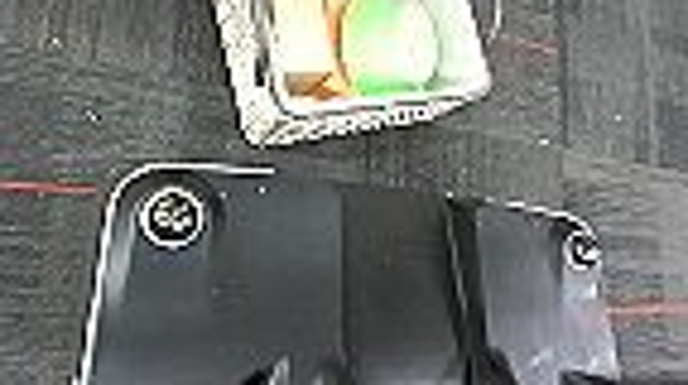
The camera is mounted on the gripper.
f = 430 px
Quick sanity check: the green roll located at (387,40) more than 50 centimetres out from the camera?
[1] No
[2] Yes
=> 2
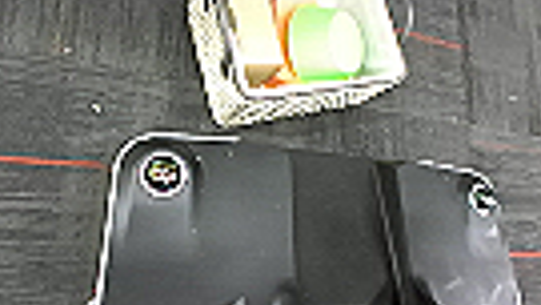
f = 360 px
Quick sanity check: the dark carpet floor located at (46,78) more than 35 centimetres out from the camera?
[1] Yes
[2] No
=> 1
